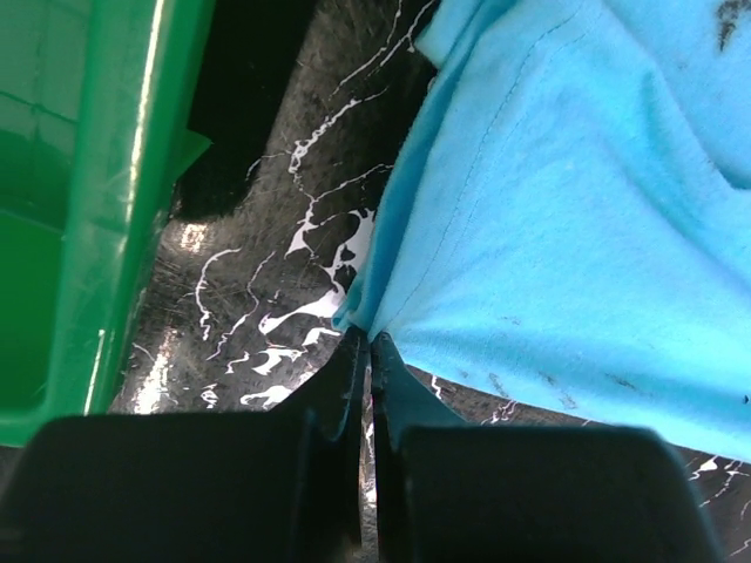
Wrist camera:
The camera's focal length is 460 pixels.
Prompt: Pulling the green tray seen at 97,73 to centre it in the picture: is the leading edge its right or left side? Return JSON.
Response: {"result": "right"}

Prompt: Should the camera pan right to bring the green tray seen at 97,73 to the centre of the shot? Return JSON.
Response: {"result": "no"}

